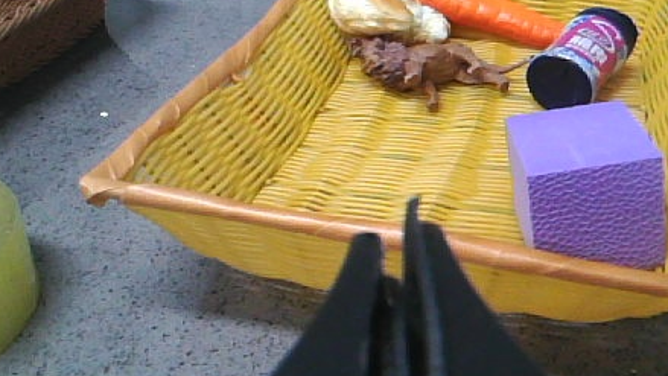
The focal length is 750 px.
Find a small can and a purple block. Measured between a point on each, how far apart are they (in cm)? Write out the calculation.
Small can: at (566, 75), depth ≈ 48.8 cm
Purple block: at (588, 166), depth ≈ 32.9 cm
Offset across the image ≈ 5.1 cm
Depth offset = 48.8 - 32.9 = 15.9 cm
Distance = √(offset across the image² + depth offset²) = √(5.1² + 15.9²) = 16.7 cm
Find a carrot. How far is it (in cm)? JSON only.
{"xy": [469, 6], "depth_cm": 58.7}
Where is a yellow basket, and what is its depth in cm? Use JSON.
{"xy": [279, 156], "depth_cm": 45.4}
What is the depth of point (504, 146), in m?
0.47
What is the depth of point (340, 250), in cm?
31.0
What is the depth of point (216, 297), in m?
0.38
